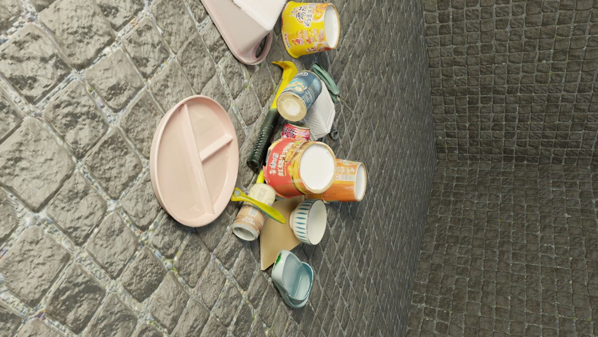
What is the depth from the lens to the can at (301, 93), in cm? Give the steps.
Edge pixels: (315, 73), (284, 119)
Physical size across the line of sight: about 12.6 cm
Apparent size = sqrt((315 - 284)^2 + (119 - 73)^2) = 55 px
Focal length: about 430 px
Distance from the camera = focal length * physical size / apparent size = 430 * 12.6 / 55 = 98.5 cm
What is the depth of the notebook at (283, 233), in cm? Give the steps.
Edge pixels: (304, 195), (262, 270)
Physical size across the line of sight: about 21.3 cm
Apparent size = sqrt((304 - 262)^2 + (270 - 195)^2) = 86 px
Distance from the camera = focal length * physical size / apparent size = 430 * 21.3 / 86 = 106.5 cm
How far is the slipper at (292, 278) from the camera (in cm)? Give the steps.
Edge pixels: (291, 251), (291, 307)
Physical size across the line of sight: about 14.0 cm
Apparent size = 307 - 251 = 56 px
Distance from the camera = focal length * physical size / apparent size = 430 * 14.0 / 56 = 107.5 cm
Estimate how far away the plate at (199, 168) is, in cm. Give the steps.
Edge pixels: (195, 94), (194, 226)
Physical size across the line of sight: about 23.2 cm
Apparent size = sqrt((195 - 194)^2 + (226 - 94)^2) = 132 px
Distance from the camera = focal length * physical size / apparent size = 430 * 23.2 / 132 = 75.6 cm
